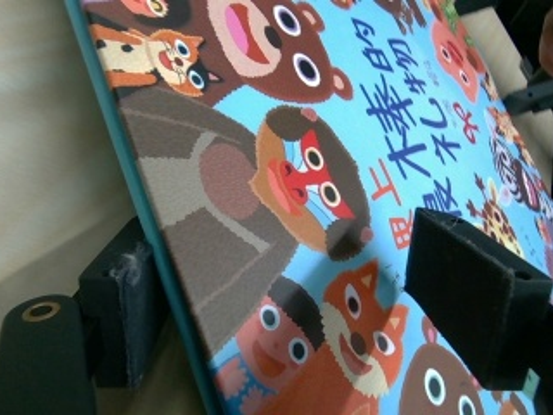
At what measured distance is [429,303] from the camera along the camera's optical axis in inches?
3.75

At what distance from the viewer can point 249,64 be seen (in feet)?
0.342

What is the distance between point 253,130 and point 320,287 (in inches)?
1.69

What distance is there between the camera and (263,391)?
0.241ft

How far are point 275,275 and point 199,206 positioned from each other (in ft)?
0.076

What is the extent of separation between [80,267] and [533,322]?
0.323 ft

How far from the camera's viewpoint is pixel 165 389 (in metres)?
0.095

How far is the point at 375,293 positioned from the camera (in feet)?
0.348

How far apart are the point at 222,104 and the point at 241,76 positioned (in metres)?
0.012

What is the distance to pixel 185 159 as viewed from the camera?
0.262 ft

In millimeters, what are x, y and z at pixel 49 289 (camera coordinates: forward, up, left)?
(86, -19, 53)

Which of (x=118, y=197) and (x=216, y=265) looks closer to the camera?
(x=216, y=265)

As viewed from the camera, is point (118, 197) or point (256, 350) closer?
point (256, 350)

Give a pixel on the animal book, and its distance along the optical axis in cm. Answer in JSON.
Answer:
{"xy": [310, 156], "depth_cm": 10.9}

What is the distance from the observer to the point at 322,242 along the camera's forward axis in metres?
0.098

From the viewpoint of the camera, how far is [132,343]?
6.6cm

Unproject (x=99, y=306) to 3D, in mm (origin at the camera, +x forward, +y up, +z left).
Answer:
(62, -17, 30)

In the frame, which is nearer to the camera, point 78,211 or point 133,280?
point 133,280
